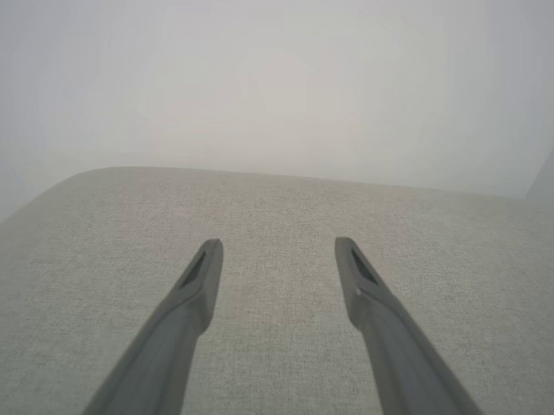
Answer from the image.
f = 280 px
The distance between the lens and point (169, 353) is 63 mm.
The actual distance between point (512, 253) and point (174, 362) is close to 391 mm.
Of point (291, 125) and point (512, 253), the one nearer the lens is point (512, 253).
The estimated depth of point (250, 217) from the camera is 344 mm.
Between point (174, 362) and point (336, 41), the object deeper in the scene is point (336, 41).
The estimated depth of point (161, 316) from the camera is 70 mm.
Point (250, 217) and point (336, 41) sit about 396 mm from each other.
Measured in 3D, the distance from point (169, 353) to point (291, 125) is 587 mm.
